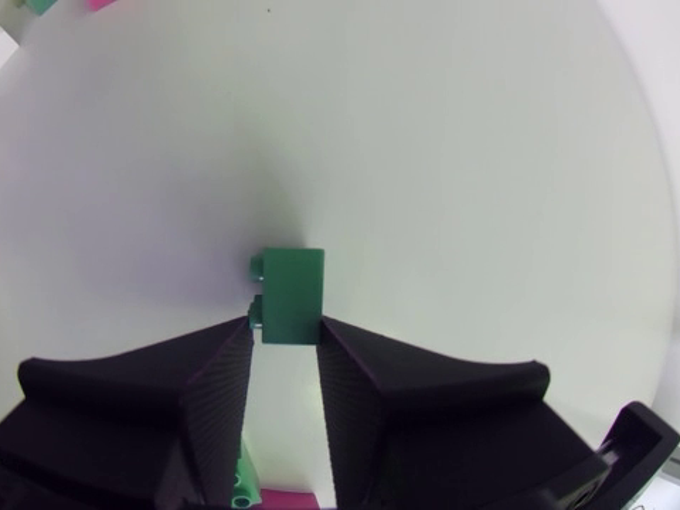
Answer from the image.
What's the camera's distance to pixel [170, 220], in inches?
4.6 inches
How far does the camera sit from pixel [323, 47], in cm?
13.6 centimetres
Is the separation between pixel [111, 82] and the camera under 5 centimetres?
no
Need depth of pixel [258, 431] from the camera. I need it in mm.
130 millimetres
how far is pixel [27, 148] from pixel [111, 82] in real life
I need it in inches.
2.1 inches
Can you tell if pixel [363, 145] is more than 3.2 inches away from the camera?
yes
